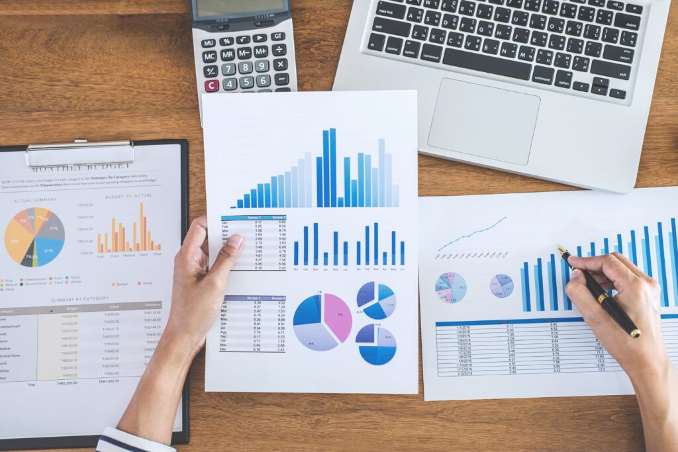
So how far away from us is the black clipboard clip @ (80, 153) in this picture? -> 27.8 in
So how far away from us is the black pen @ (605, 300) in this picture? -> 25.7 in
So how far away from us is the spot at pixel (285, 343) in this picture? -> 26.8 in
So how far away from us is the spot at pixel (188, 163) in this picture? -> 27.9 in
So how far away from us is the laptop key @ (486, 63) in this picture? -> 27.0 in
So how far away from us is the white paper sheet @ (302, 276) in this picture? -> 26.9 in
